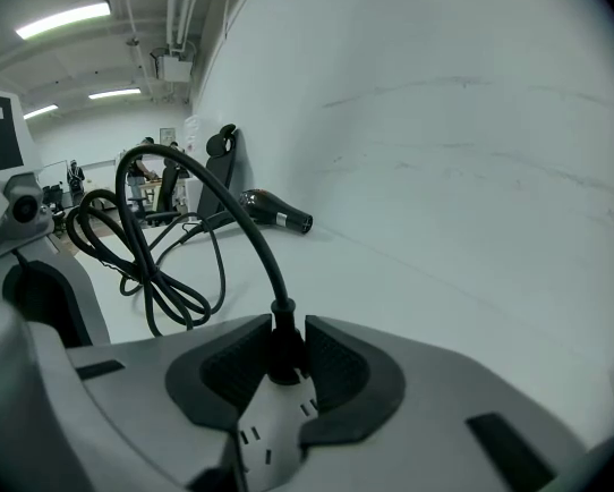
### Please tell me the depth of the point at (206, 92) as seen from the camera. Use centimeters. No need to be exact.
~151 cm

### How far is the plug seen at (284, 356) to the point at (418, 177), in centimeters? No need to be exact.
~30 cm

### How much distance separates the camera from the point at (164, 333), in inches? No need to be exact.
~5 in

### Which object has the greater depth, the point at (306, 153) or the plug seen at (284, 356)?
The point at (306, 153)

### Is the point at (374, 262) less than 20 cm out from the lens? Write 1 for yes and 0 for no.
0

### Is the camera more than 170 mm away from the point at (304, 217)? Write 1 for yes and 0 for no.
1

